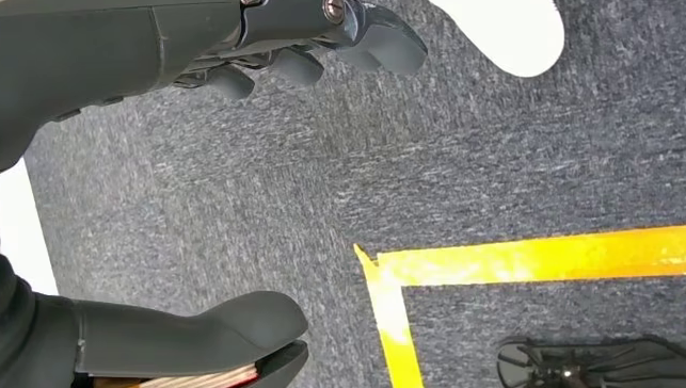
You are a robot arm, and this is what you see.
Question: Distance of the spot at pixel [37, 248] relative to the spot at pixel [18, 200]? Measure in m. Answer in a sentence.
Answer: The vector from the spot at pixel [18, 200] to the spot at pixel [37, 248] has a length of 0.182 m.

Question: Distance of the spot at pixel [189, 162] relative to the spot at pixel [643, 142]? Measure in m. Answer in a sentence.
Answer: The vector from the spot at pixel [643, 142] to the spot at pixel [189, 162] has a length of 0.864 m.

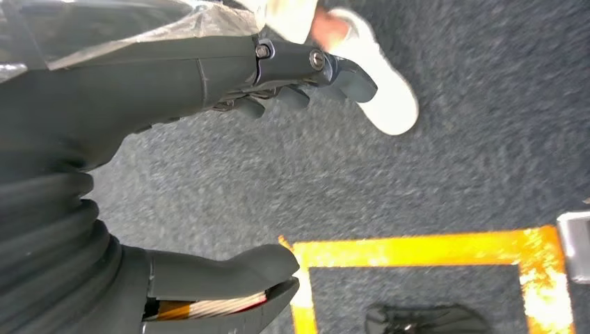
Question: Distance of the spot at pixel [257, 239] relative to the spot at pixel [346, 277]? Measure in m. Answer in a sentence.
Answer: The vector from the spot at pixel [346, 277] to the spot at pixel [257, 239] has a length of 0.280 m.

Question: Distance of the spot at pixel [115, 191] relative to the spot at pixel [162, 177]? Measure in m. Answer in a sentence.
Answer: The vector from the spot at pixel [162, 177] to the spot at pixel [115, 191] has a length of 0.313 m.

